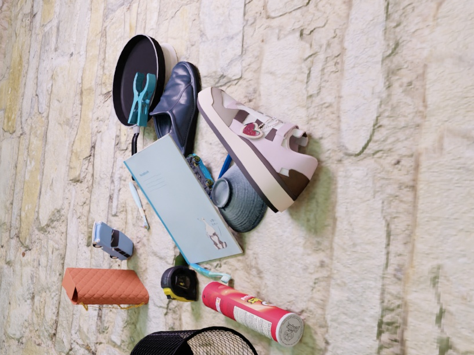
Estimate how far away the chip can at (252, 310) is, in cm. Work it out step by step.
Opposite edges: (203, 287), (301, 336)
Physical size across the view ≈ 18.4 cm
Apparent size = √((301 - 203)² + (336 - 287)²) = 110 px
Focal length ≈ 530 px
Distance = focal length × physical size / apparent size = 530 × 18.4 / 110 = 88.7 cm
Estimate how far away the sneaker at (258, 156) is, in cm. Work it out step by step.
Opposite edges: (205, 88), (292, 204)
Physical size across the view ≈ 24.5 cm
Apparent size = √((292 - 205)² + (204 - 88)²) = 145 px
Distance = focal length × physical size / apparent size = 530 × 24.5 / 145 = 89.6 cm
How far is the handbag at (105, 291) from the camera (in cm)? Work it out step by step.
Opposite edges: (63, 287), (147, 290)
Physical size across the view ≈ 19.3 cm
Apparent size = √((147 - 63)² + (290 - 287)²) = 84 px
Distance = focal length × physical size / apparent size = 530 × 19.3 / 84 = 121.8 cm
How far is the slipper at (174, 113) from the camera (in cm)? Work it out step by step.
Opposite edges: (194, 65), (182, 153)
Physical size across the view ≈ 19.6 cm
Apparent size = √((194 - 182)² + (153 - 65)²) = 89 px
Distance = focal length × physical size / apparent size = 530 × 19.6 / 89 = 116.7 cm
